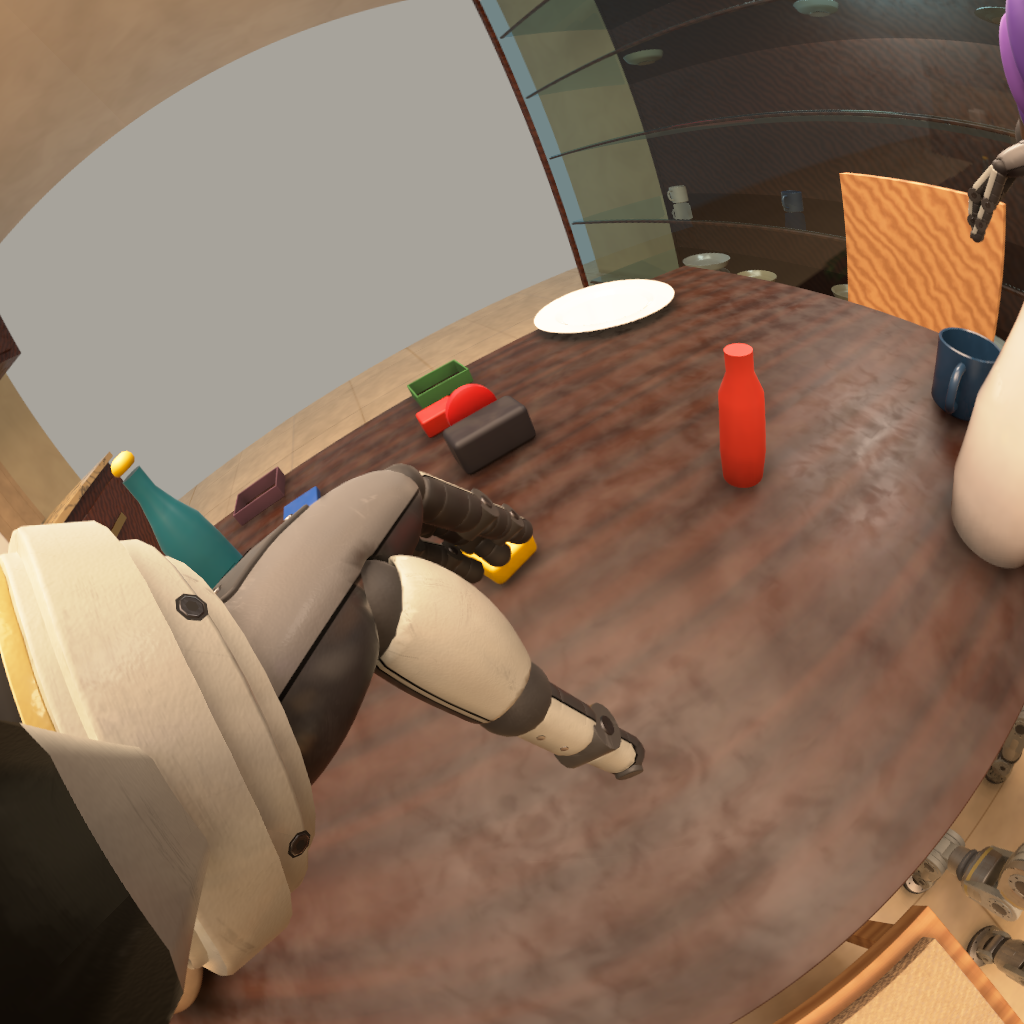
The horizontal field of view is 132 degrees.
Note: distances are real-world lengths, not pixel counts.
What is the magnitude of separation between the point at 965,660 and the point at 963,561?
0.300 feet

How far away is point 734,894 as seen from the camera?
0.161 metres

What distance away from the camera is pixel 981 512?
20.1cm

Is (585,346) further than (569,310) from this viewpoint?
No

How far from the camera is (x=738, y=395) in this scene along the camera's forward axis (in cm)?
31.3

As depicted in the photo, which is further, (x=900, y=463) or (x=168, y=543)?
(x=168, y=543)

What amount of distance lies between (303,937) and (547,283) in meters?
4.465

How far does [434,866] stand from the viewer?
0.228 meters

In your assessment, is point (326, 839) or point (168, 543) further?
point (168, 543)

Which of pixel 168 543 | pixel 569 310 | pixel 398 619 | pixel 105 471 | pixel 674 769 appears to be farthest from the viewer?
pixel 105 471

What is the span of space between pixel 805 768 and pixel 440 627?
0.863 feet

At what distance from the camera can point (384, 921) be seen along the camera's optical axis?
0.201 meters

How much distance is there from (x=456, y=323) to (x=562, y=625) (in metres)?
3.944

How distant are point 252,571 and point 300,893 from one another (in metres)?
0.346

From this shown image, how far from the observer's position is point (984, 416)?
183mm

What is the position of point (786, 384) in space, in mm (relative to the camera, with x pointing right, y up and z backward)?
(334, 155, -454)

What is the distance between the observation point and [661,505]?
0.394 metres

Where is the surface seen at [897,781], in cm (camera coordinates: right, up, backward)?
(23.3, -16.3, -16.0)

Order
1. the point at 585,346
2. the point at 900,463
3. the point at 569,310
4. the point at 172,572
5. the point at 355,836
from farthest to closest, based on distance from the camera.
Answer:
the point at 569,310
the point at 585,346
the point at 900,463
the point at 355,836
the point at 172,572

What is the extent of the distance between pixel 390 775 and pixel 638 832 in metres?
0.185

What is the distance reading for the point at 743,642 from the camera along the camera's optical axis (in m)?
0.274

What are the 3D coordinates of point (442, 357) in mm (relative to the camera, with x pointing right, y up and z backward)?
(-527, 1171, -3205)

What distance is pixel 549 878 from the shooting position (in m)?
0.205
